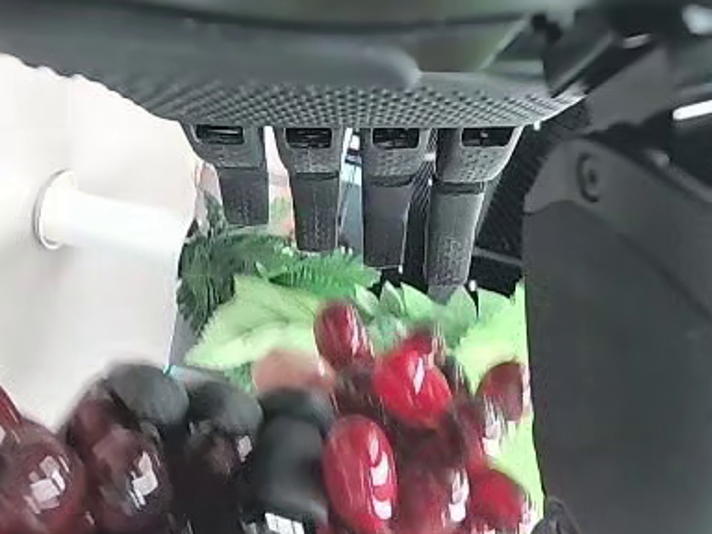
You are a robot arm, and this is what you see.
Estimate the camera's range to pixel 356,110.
79 mm.

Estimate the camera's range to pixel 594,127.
73 mm.

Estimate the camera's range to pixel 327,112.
82 mm.

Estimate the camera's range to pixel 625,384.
67 mm.

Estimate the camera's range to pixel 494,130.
107 mm.

